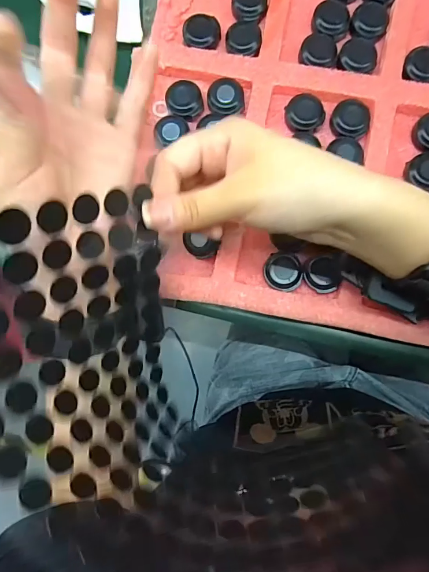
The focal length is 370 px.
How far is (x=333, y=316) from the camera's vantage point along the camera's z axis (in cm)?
27.1

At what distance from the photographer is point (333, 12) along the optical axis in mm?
302

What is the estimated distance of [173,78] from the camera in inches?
12.44

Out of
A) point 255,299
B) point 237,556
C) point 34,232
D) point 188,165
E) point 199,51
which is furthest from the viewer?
point 199,51

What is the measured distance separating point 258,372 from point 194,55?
33.0 centimetres

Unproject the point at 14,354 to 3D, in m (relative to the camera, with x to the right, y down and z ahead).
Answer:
(-0.071, 0.025, 0.132)

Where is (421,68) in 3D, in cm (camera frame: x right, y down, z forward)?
(16.3, -17.1, 29.1)

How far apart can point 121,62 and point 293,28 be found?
14.5 centimetres

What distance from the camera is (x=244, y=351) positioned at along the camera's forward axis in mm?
485

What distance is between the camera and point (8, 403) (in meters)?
0.129

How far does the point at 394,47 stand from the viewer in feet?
0.968

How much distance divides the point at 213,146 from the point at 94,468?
15.6 cm

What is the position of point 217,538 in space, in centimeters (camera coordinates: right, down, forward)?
(0.1, 11.4, 16.2)

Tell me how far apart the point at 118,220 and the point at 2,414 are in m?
0.087

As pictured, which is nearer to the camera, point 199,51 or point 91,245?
point 91,245

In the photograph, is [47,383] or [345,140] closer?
[47,383]

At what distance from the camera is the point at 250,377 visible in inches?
17.36

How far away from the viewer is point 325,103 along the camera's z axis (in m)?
0.298

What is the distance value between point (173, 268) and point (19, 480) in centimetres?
19.4

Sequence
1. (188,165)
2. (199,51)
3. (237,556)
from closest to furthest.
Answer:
(237,556) < (188,165) < (199,51)

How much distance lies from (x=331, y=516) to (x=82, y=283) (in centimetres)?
15.8

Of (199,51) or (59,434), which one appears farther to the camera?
(199,51)

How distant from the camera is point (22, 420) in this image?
133mm
